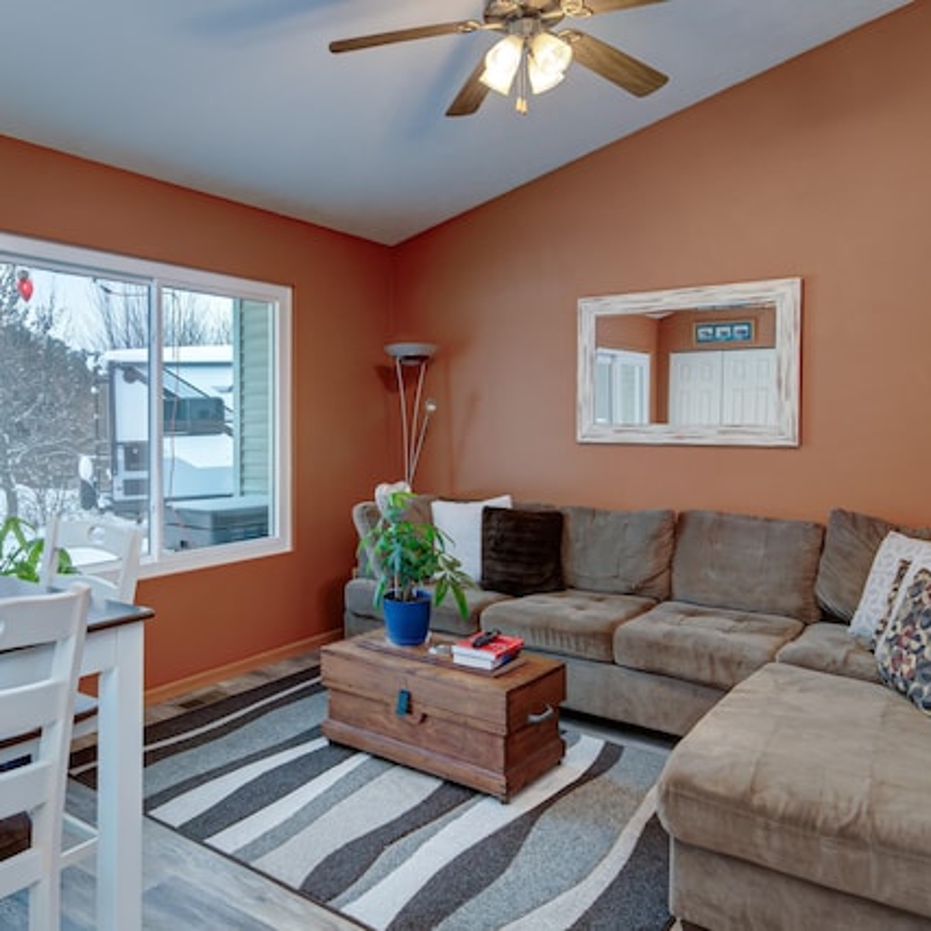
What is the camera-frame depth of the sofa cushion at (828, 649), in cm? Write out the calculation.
Edges: (775, 655), (880, 678)
Real size parallel to the image plane ≈ 38.2 cm
Size in the image = √((880 − 775)² + (678 − 655)²) = 107 px
Focal length ≈ 830 px
Depth = focal length × real size / size in the image = 830 × 38.2 / 107 = 296.3 cm
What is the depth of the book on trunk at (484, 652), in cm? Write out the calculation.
Edges: (451, 650), (523, 648)
Real size parallel to the image plane ≈ 25.5 cm
Size in the image = √((523 − 451)² + (650 − 648)²) = 72 px
Depth = focal length × real size / size in the image = 830 × 25.5 / 72 = 294.0 cm
